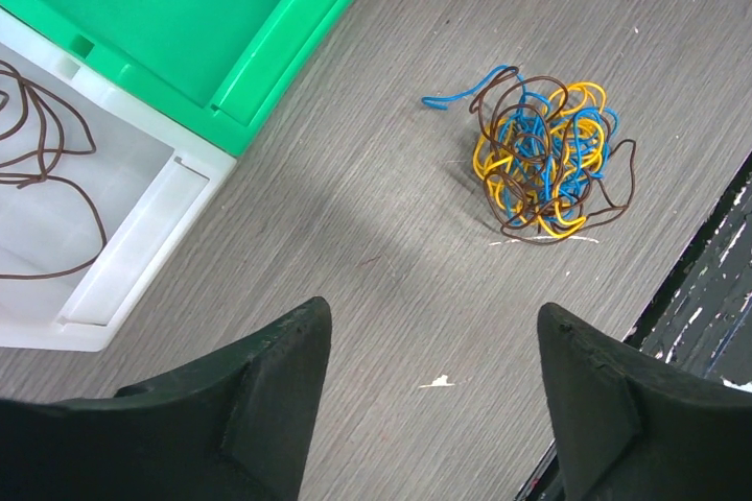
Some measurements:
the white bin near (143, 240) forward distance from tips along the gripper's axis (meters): 0.06
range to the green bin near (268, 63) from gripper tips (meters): 0.15
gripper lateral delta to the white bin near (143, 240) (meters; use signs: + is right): -0.14
